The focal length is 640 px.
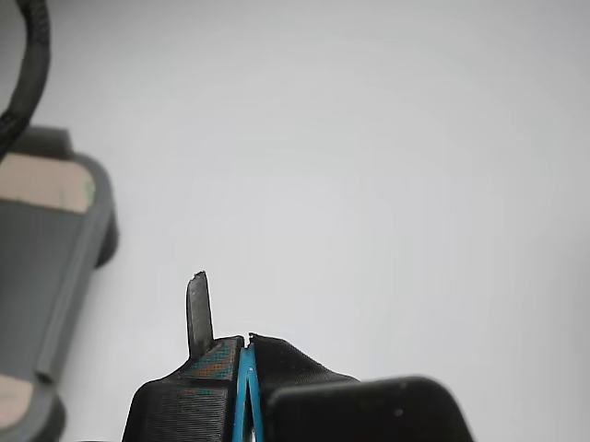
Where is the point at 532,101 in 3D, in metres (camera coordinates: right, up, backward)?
(0.179, 0.106, -0.462)

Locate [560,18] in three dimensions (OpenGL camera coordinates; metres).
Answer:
(0.242, 0.207, -0.522)

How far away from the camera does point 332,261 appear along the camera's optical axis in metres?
0.371

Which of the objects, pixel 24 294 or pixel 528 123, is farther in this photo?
pixel 528 123

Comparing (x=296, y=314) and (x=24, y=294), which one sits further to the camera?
(x=296, y=314)

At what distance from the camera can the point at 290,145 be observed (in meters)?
0.400

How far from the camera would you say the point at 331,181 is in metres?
0.394

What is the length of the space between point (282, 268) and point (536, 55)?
299 mm

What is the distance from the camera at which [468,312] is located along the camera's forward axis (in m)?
0.374

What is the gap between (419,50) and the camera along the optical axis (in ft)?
1.514

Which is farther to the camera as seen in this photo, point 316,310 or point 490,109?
point 490,109

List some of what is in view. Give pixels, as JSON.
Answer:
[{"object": "thin blue sheet", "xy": [246, 397]}]

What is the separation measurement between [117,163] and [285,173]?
4.10 inches

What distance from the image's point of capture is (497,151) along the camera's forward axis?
0.432 meters

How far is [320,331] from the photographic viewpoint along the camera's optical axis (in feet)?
1.153

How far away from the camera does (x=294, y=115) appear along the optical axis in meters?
0.411

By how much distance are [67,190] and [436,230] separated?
0.734ft

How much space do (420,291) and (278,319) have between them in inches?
3.46
